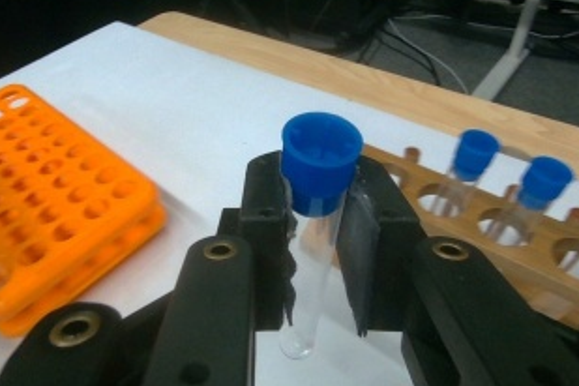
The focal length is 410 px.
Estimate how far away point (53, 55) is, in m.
0.549
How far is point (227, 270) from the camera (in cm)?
6.2
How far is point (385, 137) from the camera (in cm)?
36.7
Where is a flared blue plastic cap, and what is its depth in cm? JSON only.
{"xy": [476, 148], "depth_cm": 16.9}
